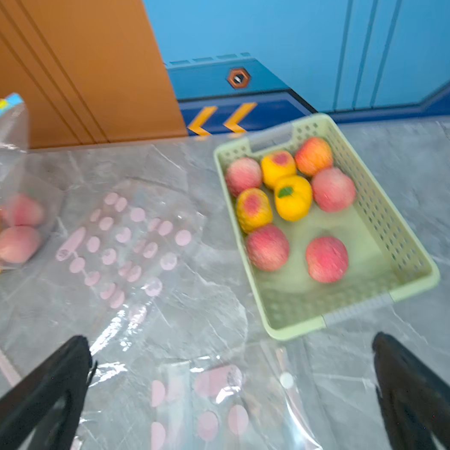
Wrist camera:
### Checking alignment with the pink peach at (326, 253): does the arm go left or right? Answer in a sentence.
Compared with the jaws, the pink peach at (326, 253) is off to the right.

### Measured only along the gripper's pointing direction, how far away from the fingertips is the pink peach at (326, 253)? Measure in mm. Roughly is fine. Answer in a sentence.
Depth-wise, along the approach, the pink peach at (326, 253) lies in front of the fingers by 247 mm.

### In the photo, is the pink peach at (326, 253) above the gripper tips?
Yes.

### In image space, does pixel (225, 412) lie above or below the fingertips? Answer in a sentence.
Pixel (225, 412) appears below the fingertips in the picture.

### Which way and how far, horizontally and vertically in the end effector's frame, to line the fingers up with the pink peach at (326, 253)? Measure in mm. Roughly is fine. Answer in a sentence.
The in-plane displacement from the gripper axis to the pink peach at (326, 253) amounts to 126 mm to the right and 157 mm down.

